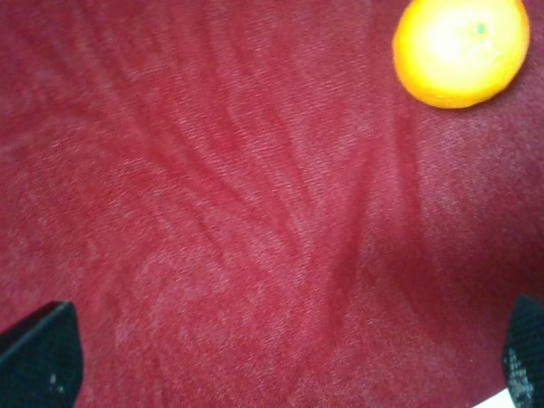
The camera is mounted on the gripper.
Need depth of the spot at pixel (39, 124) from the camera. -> 35.6 cm.
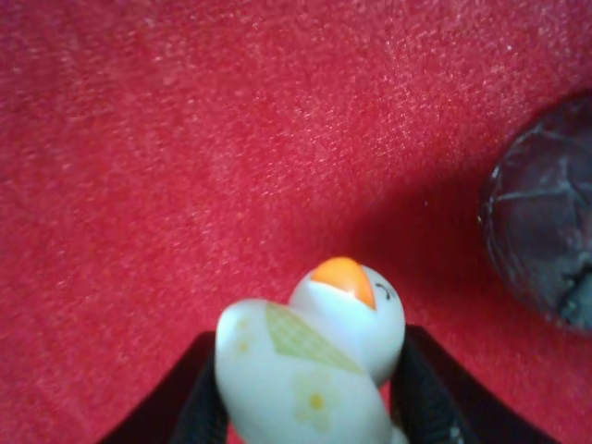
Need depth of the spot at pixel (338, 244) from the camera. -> 18.5 cm.
